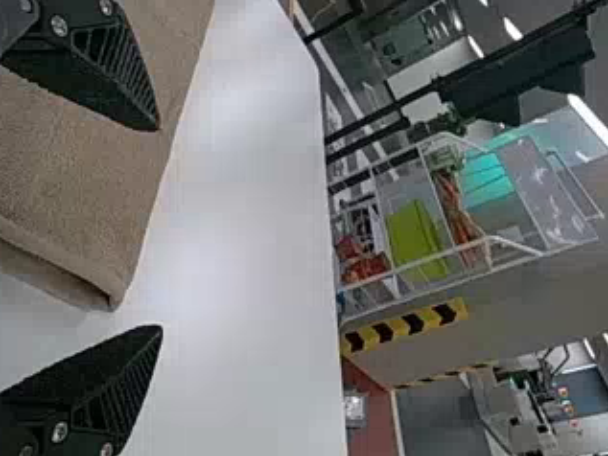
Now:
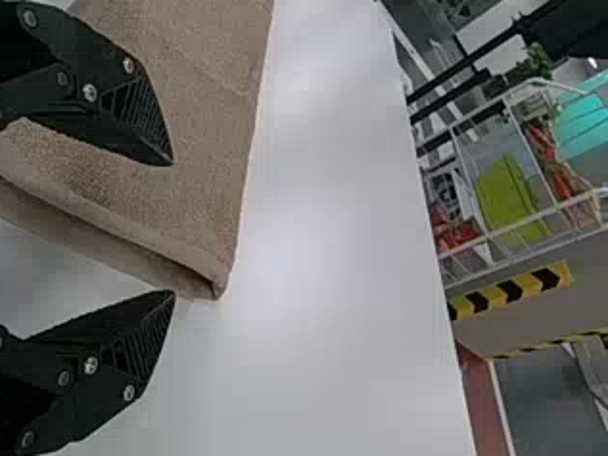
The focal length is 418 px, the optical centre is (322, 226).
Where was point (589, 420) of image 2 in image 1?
[478, 450]
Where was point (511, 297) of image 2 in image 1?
[413, 329]
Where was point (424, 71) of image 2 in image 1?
[354, 110]
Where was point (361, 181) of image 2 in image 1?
[269, 212]
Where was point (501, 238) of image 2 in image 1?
[406, 273]
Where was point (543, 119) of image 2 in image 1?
[451, 170]
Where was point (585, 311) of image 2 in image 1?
[477, 346]
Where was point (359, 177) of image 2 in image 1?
[268, 209]
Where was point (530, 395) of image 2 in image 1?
[426, 425]
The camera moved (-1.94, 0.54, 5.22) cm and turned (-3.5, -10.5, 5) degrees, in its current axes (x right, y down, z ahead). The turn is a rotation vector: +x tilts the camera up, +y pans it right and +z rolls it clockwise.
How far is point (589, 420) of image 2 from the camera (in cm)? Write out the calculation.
In image 1: (478, 450)
Lens distortion: small
With the camera's turn undone = (478, 450) rotated by (3.5, 10.5, -5) degrees = (586, 419)
Parallax in x = 586 - 589 = -3 px, too small to triangulate
Estimated depth ~ 465.1 cm
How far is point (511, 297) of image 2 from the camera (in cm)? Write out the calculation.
In image 1: (413, 329)
Lens distortion: small
With the camera's turn undone = (413, 329) rotated by (3.5, 10.5, -5) degrees = (504, 296)
Parallax in x = 504 - 511 = -7 px, too small to triangulate
Estimated depth ~ 224.0 cm
